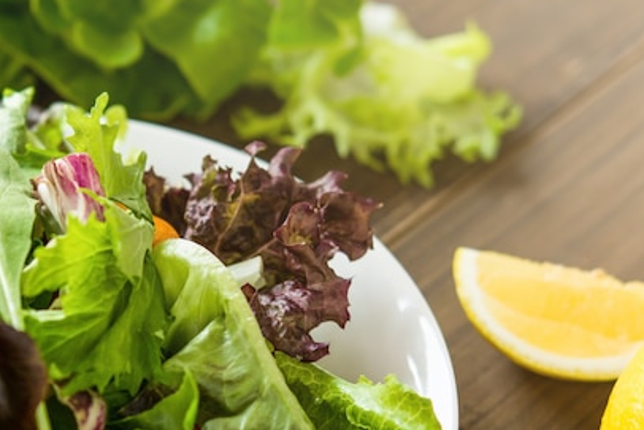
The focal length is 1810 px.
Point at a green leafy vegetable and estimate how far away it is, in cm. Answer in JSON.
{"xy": [387, 99], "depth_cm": 71.9}
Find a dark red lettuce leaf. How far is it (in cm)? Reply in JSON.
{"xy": [275, 238], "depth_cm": 53.2}
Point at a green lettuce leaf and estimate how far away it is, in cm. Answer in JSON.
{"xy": [256, 424], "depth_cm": 48.3}
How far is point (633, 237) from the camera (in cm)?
66.0
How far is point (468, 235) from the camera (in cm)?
66.6
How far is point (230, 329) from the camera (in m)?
0.494
